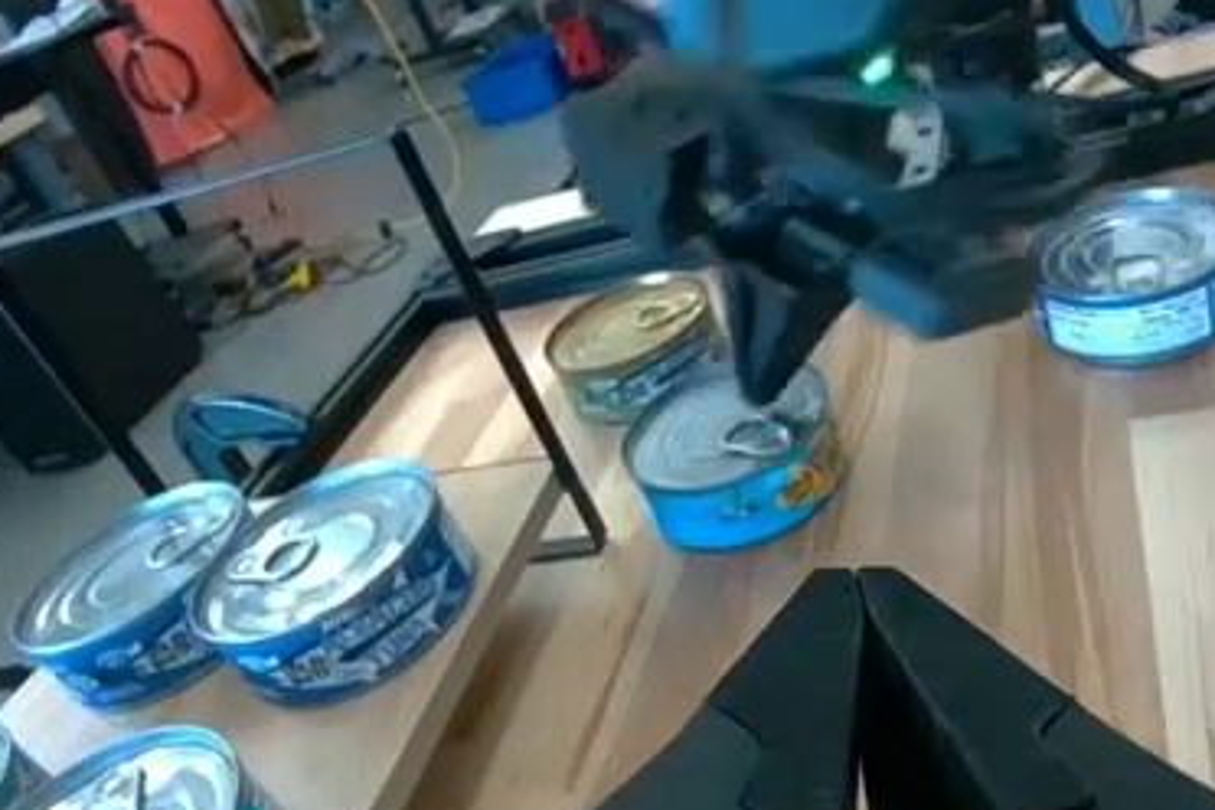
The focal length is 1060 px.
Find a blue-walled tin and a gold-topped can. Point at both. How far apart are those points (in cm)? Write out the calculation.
Blue-walled tin: at (736, 462), depth ≈ 39.2 cm
Gold-topped can: at (625, 344), depth ≈ 50.3 cm
Gap across the image ≈ 7.7 cm
Depth gap = 50.3 − 39.2 = 11.1 cm
Distance = √(gap across the image² + depth gap²) = √(7.7² + 11.1²) = 13.5 cm
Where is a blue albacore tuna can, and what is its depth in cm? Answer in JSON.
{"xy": [1141, 262], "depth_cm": 41.4}
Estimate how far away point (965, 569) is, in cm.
35.5
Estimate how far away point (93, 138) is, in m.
3.66
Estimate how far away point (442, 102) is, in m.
4.92
